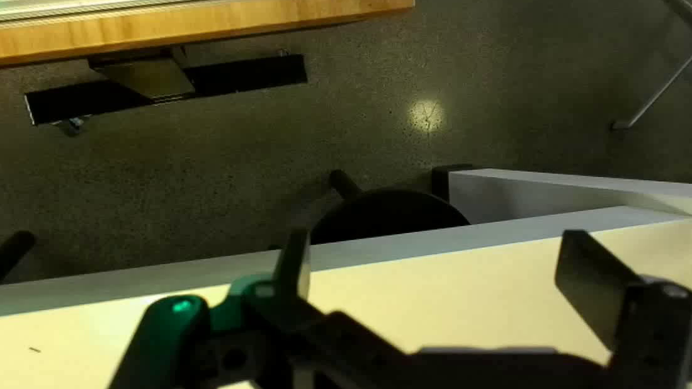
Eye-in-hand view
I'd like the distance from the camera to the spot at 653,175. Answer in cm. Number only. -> 158.1
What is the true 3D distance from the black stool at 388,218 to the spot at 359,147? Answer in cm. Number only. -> 51.2
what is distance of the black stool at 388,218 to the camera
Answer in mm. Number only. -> 881
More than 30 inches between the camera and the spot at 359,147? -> yep
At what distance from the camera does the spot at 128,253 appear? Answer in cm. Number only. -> 125.1
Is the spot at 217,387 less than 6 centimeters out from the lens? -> nope
